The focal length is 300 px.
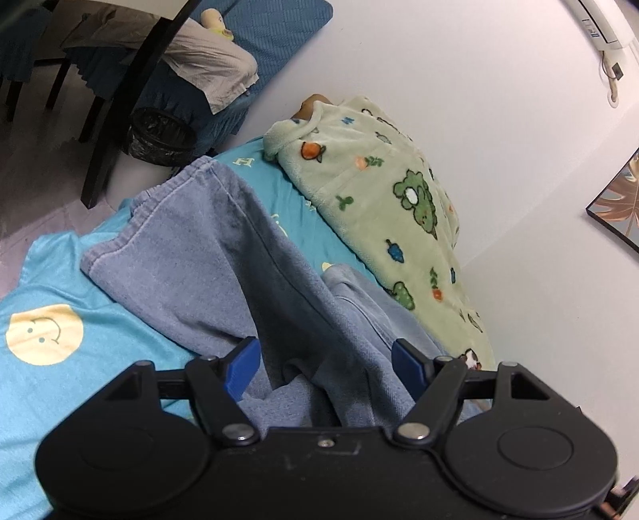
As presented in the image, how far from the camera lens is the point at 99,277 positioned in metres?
0.194

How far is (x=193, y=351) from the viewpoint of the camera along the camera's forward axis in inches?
8.95

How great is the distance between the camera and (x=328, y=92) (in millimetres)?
1004

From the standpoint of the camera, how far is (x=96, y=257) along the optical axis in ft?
0.651

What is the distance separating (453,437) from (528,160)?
4.750 ft

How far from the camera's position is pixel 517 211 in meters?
1.194

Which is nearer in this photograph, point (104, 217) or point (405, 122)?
point (104, 217)

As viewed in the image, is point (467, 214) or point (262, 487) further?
point (467, 214)

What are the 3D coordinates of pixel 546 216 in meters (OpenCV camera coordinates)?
(1.004, -0.269, 1.071)

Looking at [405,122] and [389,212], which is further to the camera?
[405,122]

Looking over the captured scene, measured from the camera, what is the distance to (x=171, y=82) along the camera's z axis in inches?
24.15

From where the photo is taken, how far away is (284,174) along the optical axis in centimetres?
62.5

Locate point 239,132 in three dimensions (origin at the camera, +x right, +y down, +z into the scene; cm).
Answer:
(-36.3, -59.0, 109.4)

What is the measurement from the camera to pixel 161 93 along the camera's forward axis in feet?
2.098

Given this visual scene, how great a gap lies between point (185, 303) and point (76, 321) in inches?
3.89

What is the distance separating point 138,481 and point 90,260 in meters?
0.231

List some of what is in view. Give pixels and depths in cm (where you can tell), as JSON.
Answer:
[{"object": "air conditioner", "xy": [599, 24]}, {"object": "teal sheet", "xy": [48, 384]}, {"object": "pale green fleece blanket", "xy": [383, 223], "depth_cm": 64.5}, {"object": "black waste bin", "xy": [159, 135]}, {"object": "blue mat", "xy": [271, 36], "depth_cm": 81.3}]

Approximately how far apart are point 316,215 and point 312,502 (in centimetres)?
57.3
